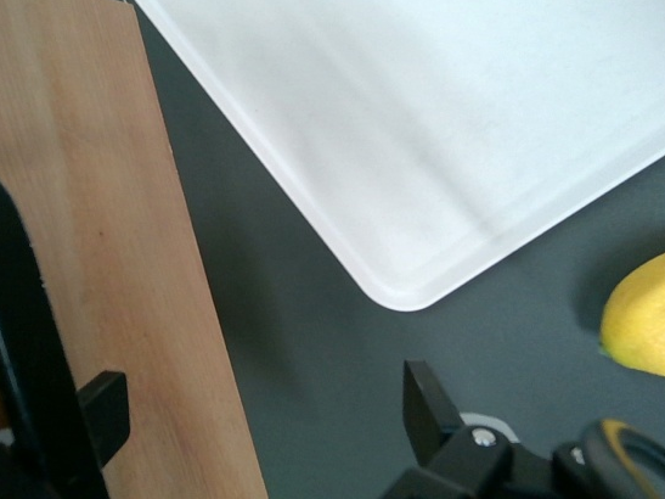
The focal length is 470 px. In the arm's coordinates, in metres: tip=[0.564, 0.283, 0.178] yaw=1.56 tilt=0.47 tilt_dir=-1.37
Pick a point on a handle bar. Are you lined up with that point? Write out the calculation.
Handle bar: at (0, 304)
Spot straight below the gripper: (403, 226)
Gap right in the picture ≈ -0.016 m
Gap up in the picture ≈ 0.049 m, after correcting for the viewing angle (in raw pixels, the point is below the landing spot)
Picture right, in the arm's axes = (cos(yaw), sin(yaw)) = (cos(1.56), sin(1.56)) = (0.011, 1.000)
Picture up, in the arm's axes = (-sin(yaw), cos(yaw)) = (-1.000, 0.011)
Move = gap right × picture right + gap up × picture up = -0.016 × (0.011, 1.000) + 0.049 × (-1.000, 0.011) = (-0.049, -0.015) m
Target = tip + move = (0.564, 0.283) + (-0.049, -0.015) = (0.515, 0.268) m
Distance to move = √((-0.049)² + (-0.015)²) = 0.051 m
Lined up (within 0.02 m)? 0.051 ≥ 0.02, so no
